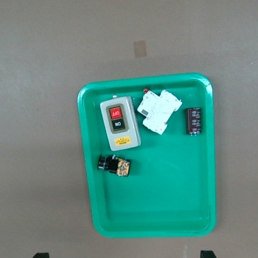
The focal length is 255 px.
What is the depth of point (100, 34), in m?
0.49
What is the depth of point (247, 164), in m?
0.52
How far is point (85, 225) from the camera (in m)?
0.59
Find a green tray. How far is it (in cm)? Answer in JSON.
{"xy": [153, 203], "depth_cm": 56.0}
